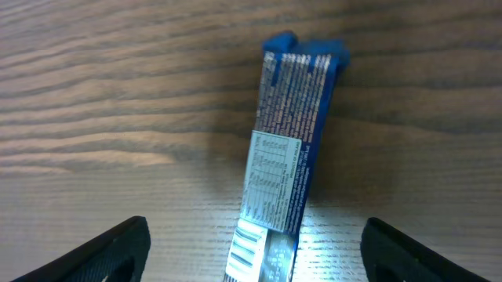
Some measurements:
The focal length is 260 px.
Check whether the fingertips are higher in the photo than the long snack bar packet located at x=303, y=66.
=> no
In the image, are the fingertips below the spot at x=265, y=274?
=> no
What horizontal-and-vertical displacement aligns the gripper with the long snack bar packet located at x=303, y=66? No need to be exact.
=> 22 mm to the right and 54 mm up
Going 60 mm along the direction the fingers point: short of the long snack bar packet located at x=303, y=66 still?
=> no
